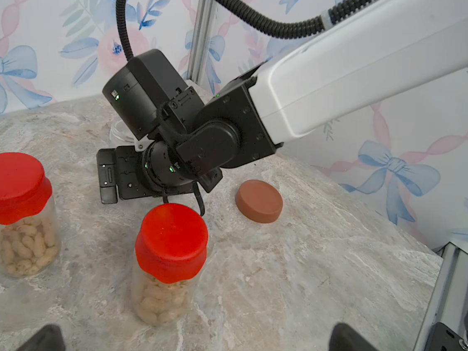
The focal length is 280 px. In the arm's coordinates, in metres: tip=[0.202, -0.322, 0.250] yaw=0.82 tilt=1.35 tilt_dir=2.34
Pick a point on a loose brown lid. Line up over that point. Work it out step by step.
Loose brown lid: at (259, 201)
Where the gripper would land: below the image
Error right in the image ~ 0.153 m
Error up in the image ~ 0.301 m
Image right, in the arm's axes = (cos(yaw), sin(yaw)) = (cos(0.82), sin(0.82)) = (0.682, 0.731)
Image up, in the arm's axes = (-sin(yaw), cos(yaw)) = (-0.731, 0.682)
Move = error right * image right + error up * image up = 0.153 * (0.682, 0.731) + 0.301 * (-0.731, 0.682) = (-0.116, 0.317) m
Target = tip + move = (0.202, -0.322) + (-0.116, 0.317) = (0.086, -0.005) m
Length of the move = sqrt((-0.116)**2 + 0.317**2) = 0.338 m
Lined up before moving (within 0.02 m)? 0.338 >= 0.02, so no
